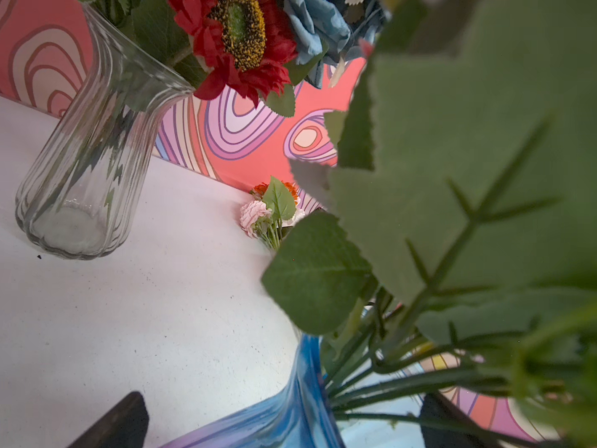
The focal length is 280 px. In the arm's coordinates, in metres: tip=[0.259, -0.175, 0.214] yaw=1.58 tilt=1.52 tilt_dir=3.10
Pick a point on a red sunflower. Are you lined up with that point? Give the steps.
Red sunflower: at (240, 32)
Spot straight below the gripper: (282, 408)
Gap right in the image ≈ -0.090 m
Gap up in the image ≈ 0.159 m
Image right, in the arm's axes = (cos(yaw), sin(yaw)) = (cos(1.58), sin(1.58)) = (-0.009, 1.000)
Image up, in the arm's axes = (-sin(yaw), cos(yaw)) = (-1.000, -0.009)
Move = gap right * image right + gap up * image up = -0.090 * (-0.009, 1.000) + 0.159 * (-1.000, -0.009) = (-0.158, -0.091) m
Target = tip + move = (0.259, -0.175) + (-0.158, -0.091) = (0.101, -0.266) m
Distance to move = sqrt((-0.158)^2 + (-0.091)^2) = 0.182 m
Lined up (within 0.02 m)? 0.182 >= 0.02, so no
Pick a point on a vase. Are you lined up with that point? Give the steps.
Vase: at (80, 188)
Spot straight below the gripper: (282, 408)
Gap right in the image ≈ -0.145 m
Gap up in the image ≈ 0.196 m
Image right, in the arm's axes = (cos(yaw), sin(yaw)) = (cos(1.58), sin(1.58)) = (-0.009, 1.000)
Image up, in the arm's axes = (-sin(yaw), cos(yaw)) = (-1.000, -0.009)
Move = gap right * image right + gap up * image up = -0.145 * (-0.009, 1.000) + 0.196 * (-1.000, -0.009) = (-0.195, -0.147) m
Target = tip + move = (0.259, -0.175) + (-0.195, -0.147) = (0.064, -0.322) m
Distance to move = sqrt((-0.195)^2 + (-0.147)^2) = 0.244 m
Lined up (within 0.02 m)? 0.244 >= 0.02, so no
